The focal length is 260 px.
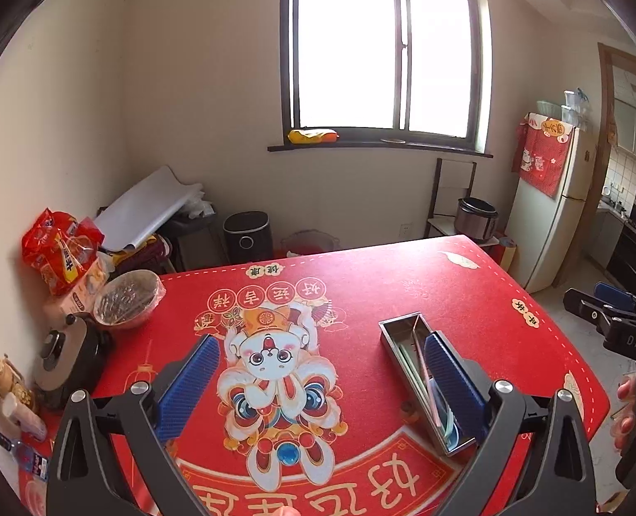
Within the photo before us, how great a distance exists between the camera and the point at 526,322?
47.3 cm

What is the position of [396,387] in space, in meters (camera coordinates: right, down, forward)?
(0.138, 0.226, 0.391)

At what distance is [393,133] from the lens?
1391 millimetres

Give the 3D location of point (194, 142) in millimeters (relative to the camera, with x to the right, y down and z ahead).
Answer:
(-621, -582, 1081)

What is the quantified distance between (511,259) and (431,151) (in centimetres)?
108.8

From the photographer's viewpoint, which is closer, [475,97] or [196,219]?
[196,219]

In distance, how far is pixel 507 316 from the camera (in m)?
0.500

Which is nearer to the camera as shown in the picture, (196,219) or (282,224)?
(196,219)

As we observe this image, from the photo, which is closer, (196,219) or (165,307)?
(165,307)

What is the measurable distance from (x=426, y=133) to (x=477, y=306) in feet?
4.476

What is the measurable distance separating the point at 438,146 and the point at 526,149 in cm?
81.1

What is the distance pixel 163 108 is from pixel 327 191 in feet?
3.314

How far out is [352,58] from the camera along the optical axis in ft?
3.643

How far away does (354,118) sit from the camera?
1326mm

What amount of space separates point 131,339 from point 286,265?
0.454m

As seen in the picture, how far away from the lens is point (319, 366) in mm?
435

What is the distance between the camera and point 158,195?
97.6 centimetres

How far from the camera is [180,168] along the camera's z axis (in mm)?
1128

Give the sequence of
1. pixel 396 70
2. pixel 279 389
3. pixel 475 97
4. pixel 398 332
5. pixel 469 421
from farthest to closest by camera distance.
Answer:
pixel 475 97, pixel 396 70, pixel 398 332, pixel 279 389, pixel 469 421

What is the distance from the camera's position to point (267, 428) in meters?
0.334

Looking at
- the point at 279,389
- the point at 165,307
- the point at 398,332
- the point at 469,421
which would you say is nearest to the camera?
the point at 469,421

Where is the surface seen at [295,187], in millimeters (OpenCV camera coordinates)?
(-121, -379, 1338)

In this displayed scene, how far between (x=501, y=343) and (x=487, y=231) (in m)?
1.093
